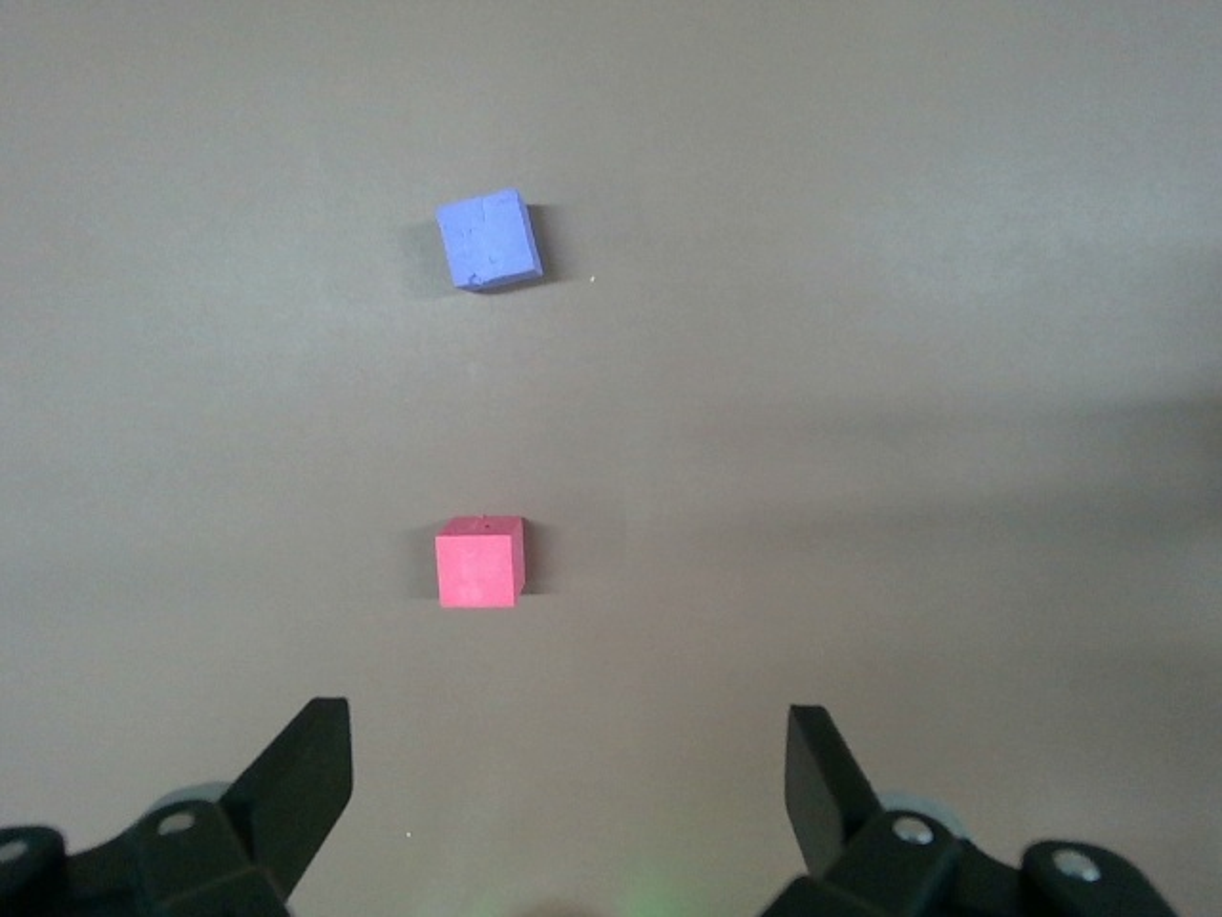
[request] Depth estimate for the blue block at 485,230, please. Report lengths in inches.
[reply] 21.2 inches
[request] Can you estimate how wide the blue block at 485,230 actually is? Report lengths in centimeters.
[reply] 6.3 centimeters
